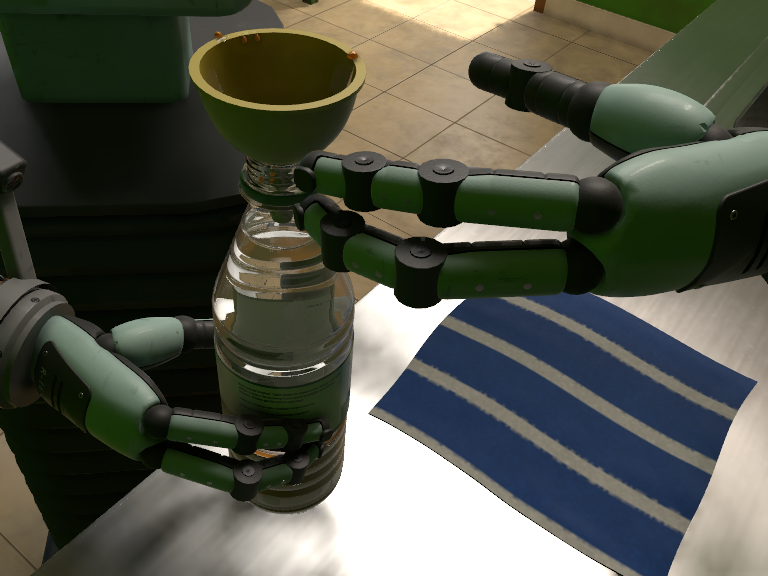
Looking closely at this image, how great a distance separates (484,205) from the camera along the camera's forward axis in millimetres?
182

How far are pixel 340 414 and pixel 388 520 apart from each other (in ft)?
0.26

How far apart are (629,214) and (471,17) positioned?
3.21 m

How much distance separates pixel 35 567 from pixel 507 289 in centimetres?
136.0

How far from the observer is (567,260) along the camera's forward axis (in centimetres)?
18.7

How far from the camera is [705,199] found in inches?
7.28

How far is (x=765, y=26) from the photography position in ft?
3.14

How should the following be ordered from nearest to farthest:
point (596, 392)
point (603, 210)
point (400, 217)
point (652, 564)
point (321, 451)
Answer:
1. point (603, 210)
2. point (321, 451)
3. point (652, 564)
4. point (596, 392)
5. point (400, 217)

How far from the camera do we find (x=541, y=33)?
3.10 m

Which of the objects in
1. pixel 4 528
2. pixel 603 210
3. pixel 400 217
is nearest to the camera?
pixel 603 210

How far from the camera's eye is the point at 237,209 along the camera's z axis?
570 mm

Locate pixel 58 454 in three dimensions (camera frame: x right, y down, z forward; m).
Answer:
(-0.333, 0.170, 0.753)

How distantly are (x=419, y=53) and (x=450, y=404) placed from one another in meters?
2.61

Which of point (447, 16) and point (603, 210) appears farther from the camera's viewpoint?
point (447, 16)

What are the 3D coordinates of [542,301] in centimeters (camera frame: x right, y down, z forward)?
(11.6, 1.0, 53.8)

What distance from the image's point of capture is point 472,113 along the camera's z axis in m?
2.56

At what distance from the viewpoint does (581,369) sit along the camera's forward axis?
0.49 metres

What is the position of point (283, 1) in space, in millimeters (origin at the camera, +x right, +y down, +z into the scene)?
(-429, -1223, 3138)

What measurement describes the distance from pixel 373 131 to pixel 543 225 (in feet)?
7.54

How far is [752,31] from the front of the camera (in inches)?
37.11

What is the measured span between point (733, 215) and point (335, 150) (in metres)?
2.19

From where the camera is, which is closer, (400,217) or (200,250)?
(200,250)

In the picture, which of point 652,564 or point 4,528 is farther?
point 4,528
